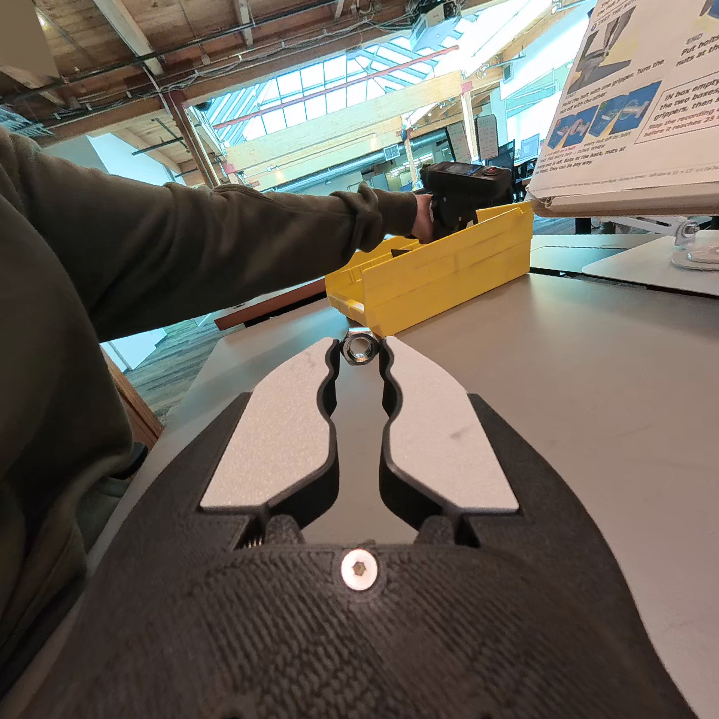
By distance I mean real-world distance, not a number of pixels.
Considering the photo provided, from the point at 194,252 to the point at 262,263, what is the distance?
0.260 ft

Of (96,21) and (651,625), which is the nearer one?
(651,625)

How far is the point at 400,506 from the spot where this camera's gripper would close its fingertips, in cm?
8.4

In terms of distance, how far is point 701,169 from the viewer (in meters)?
0.222

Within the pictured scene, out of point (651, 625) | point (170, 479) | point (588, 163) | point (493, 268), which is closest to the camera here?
point (170, 479)

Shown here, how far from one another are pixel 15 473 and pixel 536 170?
622 mm

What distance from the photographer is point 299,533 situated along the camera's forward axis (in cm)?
5.8

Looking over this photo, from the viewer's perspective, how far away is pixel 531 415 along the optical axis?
22.2 cm

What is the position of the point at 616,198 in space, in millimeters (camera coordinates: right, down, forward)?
(239, -149, 280)

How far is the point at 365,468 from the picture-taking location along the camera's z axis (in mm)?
228

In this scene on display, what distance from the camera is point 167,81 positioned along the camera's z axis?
12.731ft

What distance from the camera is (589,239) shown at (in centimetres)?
52.7

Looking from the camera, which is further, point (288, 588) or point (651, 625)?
point (651, 625)

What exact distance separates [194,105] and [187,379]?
425.9 cm

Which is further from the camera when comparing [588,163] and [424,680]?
[588,163]

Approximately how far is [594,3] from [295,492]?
25.554 feet

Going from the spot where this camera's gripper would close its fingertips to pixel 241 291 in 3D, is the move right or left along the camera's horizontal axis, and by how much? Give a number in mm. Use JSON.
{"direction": "left", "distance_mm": 160}

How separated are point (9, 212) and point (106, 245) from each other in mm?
74

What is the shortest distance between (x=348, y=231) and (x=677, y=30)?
350 mm

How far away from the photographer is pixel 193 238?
1.149 ft

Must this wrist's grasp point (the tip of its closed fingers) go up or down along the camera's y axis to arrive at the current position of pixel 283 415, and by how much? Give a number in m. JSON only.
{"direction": "down", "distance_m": 0.024}

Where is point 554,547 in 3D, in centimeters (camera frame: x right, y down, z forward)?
(3.7, 3.5, 5.7)

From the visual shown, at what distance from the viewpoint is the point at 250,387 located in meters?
0.433

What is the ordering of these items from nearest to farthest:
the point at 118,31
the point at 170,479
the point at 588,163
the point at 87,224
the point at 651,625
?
the point at 170,479
the point at 651,625
the point at 87,224
the point at 588,163
the point at 118,31

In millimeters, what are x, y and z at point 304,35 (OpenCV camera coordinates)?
(-724, -4283, 3982)

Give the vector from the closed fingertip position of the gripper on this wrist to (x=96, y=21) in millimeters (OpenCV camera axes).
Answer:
(-2729, -3497, 2980)

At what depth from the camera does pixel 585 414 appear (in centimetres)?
20.8
